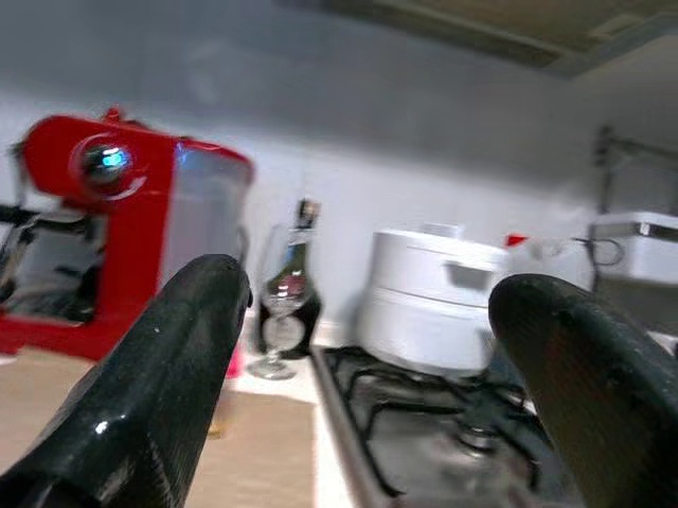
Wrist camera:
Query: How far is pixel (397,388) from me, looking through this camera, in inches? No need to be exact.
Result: 22
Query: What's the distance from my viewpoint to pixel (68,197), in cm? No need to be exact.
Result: 47
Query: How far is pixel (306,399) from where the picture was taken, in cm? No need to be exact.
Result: 52
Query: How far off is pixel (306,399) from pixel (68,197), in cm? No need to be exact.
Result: 36
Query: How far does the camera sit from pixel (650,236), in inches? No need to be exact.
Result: 30
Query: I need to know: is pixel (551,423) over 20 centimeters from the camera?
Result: no
